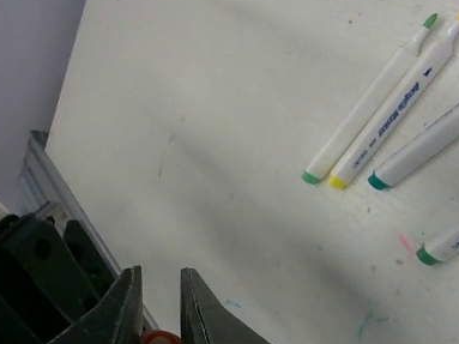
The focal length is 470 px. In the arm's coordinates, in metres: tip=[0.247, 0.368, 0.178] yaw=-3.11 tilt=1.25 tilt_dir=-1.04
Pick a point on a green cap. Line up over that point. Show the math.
Green cap: pixel (422, 253)
Spot straight below the gripper: (414, 255)
Offset right in the picture: about 0.005 m
Offset up in the picture: about 0.001 m
Picture right, in the arm's axes = (cos(yaw), sin(yaw)) = (cos(-3.11), sin(-3.11)) = (-1.000, -0.032)
Picture up, in the arm's axes = (-sin(yaw), cos(yaw)) = (0.032, -1.000)
Move = offset right * picture right + offset up * picture up = 0.005 * (-1.000, -0.032) + 0.001 * (0.032, -1.000) = (-0.005, -0.001) m
New position = tip + move = (0.247, 0.368) + (-0.005, -0.001) = (0.242, 0.367) m
Length of the move = sqrt((-0.005)^2 + (-0.001)^2) = 0.005 m
Lined up to begin with (within 0.02 m)? 0.005 < 0.02, so yes
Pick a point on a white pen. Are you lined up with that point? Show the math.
White pen: pixel (411, 88)
Spot straight below the gripper: (414, 255)
Offset right in the picture: about 0.004 m
Offset up in the picture: about 0.087 m
Picture right, in the arm's axes = (cos(yaw), sin(yaw)) = (cos(-3.11), sin(-3.11)) = (-1.000, -0.032)
Picture up, in the arm's axes = (-sin(yaw), cos(yaw)) = (0.032, -1.000)
Move = offset right * picture right + offset up * picture up = 0.004 * (-1.000, -0.032) + 0.087 * (0.032, -1.000) = (-0.001, -0.087) m
New position = tip + move = (0.247, 0.368) + (-0.001, -0.087) = (0.246, 0.281) m
Length of the move = sqrt((-0.001)^2 + (-0.087)^2) = 0.087 m
Lined up (within 0.02 m)? 0.087 >= 0.02, so no
